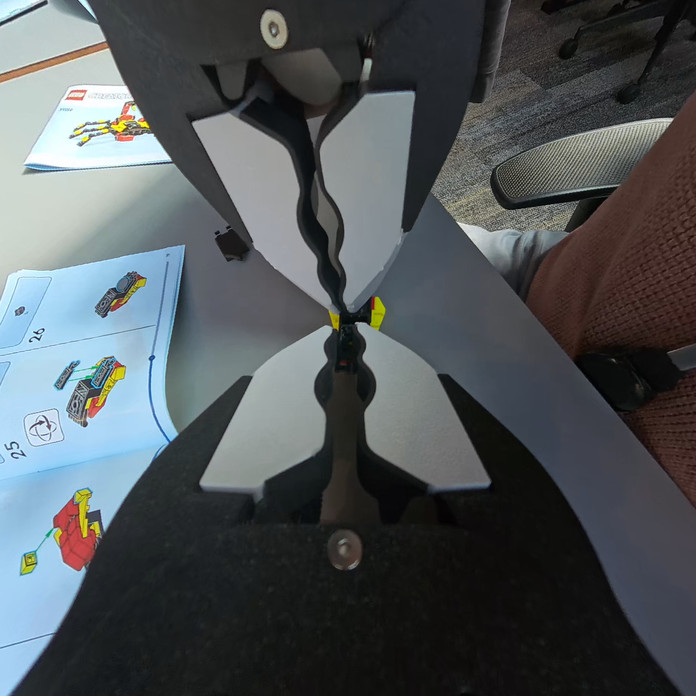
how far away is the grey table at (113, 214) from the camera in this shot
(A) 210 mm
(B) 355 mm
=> A
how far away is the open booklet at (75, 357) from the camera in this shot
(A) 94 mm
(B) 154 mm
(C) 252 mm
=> B
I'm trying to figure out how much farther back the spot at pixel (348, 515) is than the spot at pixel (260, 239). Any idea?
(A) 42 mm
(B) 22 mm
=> B
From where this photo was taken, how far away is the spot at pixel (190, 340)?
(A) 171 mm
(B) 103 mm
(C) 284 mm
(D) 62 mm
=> A
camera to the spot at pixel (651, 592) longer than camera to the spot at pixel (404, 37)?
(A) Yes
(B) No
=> A
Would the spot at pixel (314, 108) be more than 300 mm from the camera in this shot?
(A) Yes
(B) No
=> B
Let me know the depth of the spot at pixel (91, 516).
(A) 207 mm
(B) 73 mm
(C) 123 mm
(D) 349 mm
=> C
